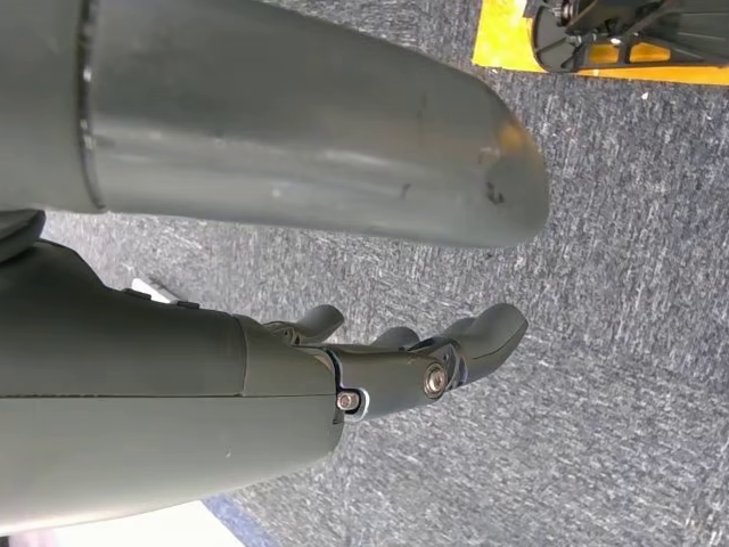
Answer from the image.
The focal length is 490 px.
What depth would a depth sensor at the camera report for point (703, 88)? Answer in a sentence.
Seen from the camera, point (703, 88) lies at a depth of 49.8 centimetres.
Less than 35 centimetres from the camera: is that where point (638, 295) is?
nope
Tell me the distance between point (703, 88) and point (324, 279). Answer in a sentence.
A string stretched from point (703, 88) to point (324, 279) would measure 64.6 centimetres.
